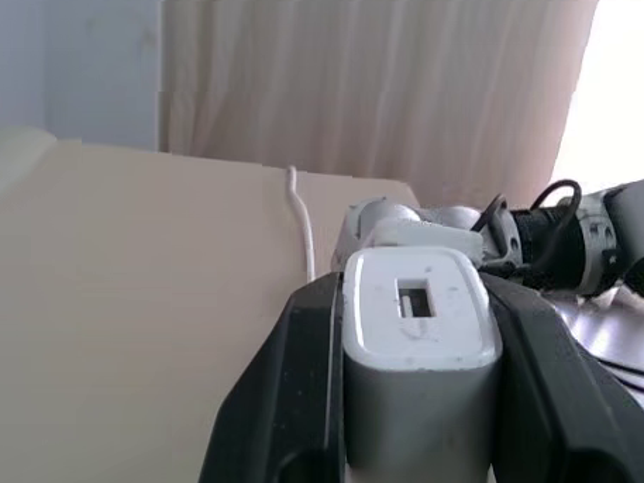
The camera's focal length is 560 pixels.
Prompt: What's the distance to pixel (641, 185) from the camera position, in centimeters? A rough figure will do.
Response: 31 cm

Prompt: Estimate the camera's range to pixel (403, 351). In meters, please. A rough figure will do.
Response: 0.07 m

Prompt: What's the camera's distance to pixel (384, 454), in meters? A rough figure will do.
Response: 0.07 m

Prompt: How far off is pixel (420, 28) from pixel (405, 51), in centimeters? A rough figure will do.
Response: 6 cm

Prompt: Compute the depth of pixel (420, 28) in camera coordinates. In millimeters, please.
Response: 1270 mm

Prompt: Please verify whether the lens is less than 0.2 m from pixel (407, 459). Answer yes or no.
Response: yes

